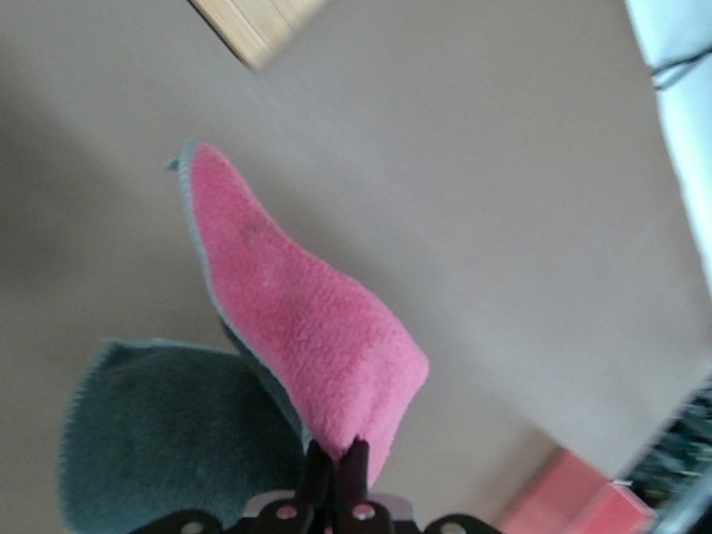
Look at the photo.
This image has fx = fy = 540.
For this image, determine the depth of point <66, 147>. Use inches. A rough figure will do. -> Point <66, 147> sits about 15 inches away.
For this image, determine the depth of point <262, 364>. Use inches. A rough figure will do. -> Point <262, 364> sits about 6 inches away.
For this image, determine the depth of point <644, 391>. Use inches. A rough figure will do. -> Point <644, 391> sits about 38 inches away.
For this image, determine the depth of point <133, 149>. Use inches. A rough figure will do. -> Point <133, 149> sits about 16 inches away.
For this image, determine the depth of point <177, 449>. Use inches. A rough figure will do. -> Point <177, 449> sits about 7 inches away.
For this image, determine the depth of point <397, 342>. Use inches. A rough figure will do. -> Point <397, 342> sits about 6 inches away.
